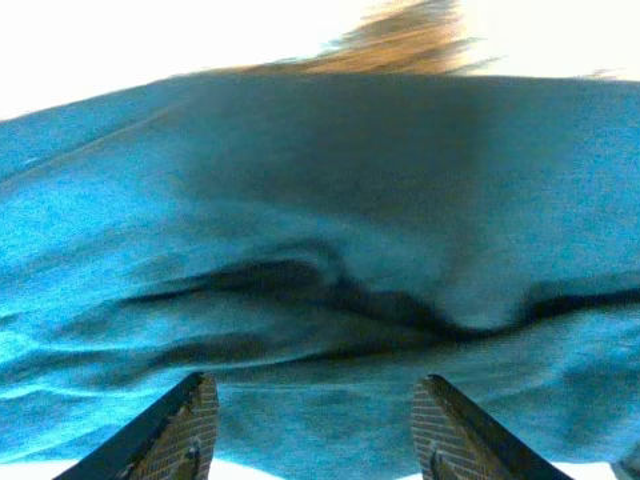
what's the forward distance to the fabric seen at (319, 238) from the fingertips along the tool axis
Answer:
Still 4.3 centimeters.
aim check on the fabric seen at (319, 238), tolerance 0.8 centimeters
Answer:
no
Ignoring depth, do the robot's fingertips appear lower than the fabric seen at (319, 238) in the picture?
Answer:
Yes.
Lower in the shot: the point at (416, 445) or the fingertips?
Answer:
In the shot, the point at (416, 445) appears lower than the fingertips.
